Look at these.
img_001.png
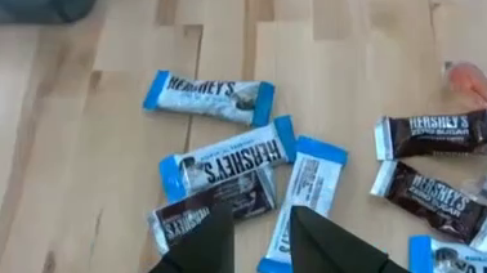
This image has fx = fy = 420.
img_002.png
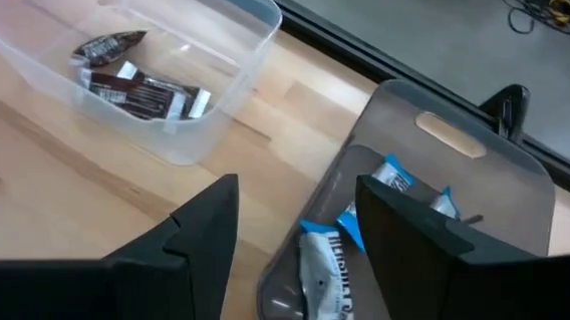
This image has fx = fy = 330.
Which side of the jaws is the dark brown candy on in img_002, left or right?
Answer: left
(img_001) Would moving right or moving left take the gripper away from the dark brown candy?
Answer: left
